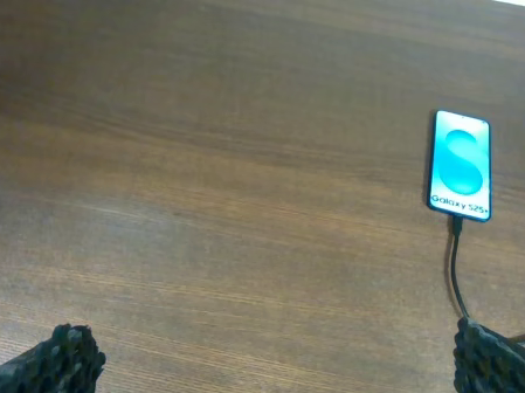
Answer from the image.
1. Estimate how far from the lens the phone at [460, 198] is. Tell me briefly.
Roughly 46 centimeters.
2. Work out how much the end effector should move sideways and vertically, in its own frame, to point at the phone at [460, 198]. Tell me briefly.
Go 22 centimeters right and 11 centimeters down.
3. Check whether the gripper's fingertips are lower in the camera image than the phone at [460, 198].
Yes.
